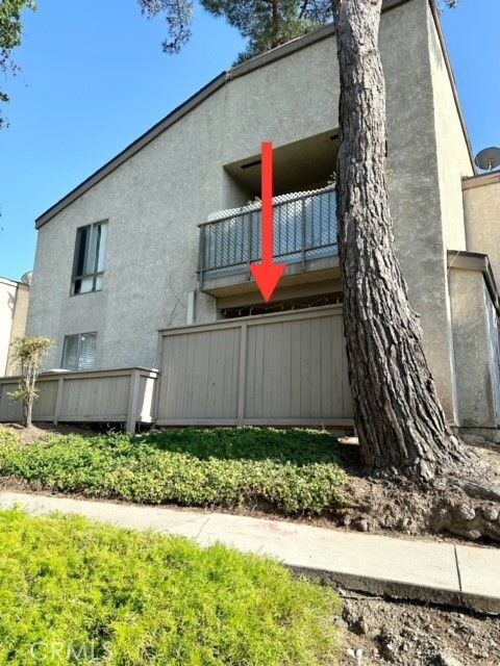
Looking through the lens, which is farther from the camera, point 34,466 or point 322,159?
point 322,159

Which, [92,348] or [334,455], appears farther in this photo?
[92,348]

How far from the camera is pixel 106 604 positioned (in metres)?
2.11

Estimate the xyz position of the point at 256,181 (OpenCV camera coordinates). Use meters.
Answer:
(0.16, -3.62, 11.16)

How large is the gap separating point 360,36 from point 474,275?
3813 mm

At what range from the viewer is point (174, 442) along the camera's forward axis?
5.87m

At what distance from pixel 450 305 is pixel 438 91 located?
13.8ft

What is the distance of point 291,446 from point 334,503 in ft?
4.05

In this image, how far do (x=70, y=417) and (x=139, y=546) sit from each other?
21.0 ft

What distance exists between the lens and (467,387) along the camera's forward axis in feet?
23.2

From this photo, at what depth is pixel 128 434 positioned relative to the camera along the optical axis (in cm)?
686

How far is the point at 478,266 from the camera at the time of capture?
7230mm

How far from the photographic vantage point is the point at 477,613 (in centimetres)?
245

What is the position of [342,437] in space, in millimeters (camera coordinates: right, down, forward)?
(1216, 1381, 6164)

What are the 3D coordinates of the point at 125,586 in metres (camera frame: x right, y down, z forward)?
(-0.60, 1.22, 2.24)

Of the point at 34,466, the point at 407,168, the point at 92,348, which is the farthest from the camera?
the point at 92,348

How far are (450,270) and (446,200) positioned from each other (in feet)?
4.85

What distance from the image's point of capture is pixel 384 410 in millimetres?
4453

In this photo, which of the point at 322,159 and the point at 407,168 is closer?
the point at 407,168

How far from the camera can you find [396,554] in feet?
10.6

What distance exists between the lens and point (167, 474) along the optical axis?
192 inches

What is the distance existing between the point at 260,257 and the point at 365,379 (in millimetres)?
4879

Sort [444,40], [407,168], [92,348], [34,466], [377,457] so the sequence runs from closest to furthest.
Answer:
[377,457] → [34,466] → [407,168] → [444,40] → [92,348]
